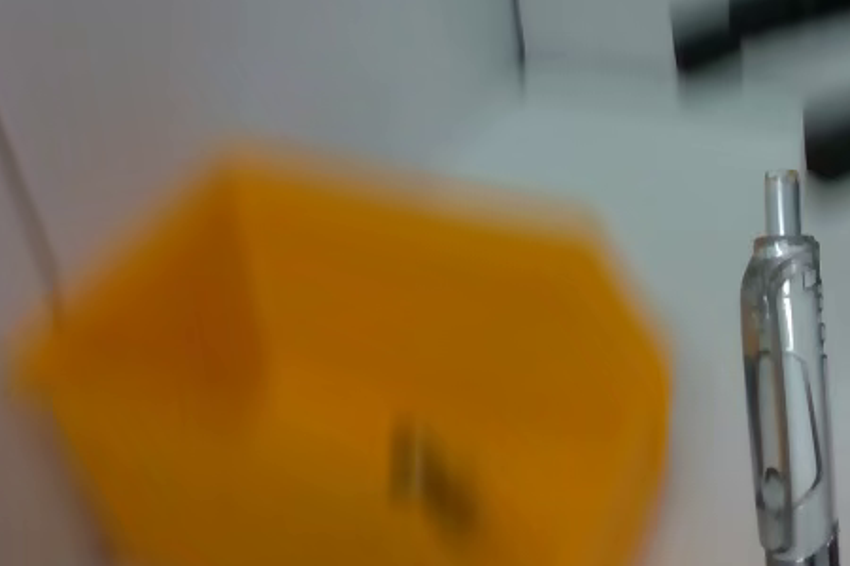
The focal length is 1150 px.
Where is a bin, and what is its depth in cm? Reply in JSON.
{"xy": [346, 395], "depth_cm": 55.7}
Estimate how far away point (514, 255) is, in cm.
46.9
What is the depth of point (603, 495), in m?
0.423
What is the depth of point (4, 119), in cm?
42.1
